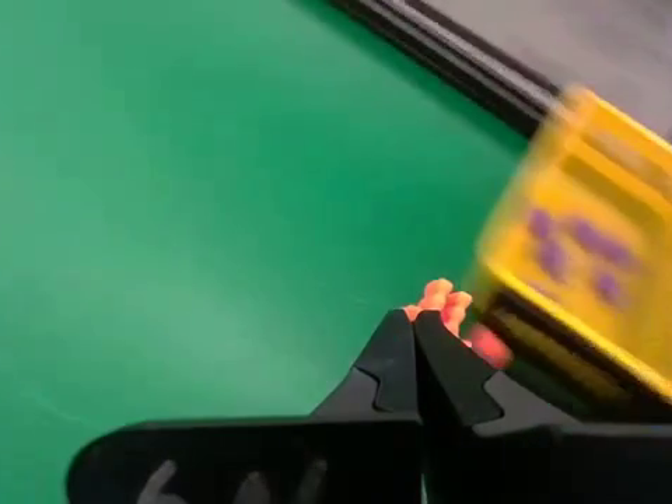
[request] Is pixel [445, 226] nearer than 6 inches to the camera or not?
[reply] No.
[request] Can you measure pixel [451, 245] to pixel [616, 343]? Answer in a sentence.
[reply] The distance of pixel [451, 245] from pixel [616, 343] is about 4.3 inches.
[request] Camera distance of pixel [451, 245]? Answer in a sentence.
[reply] From where the picture was taken, pixel [451, 245] is about 11.1 inches away.
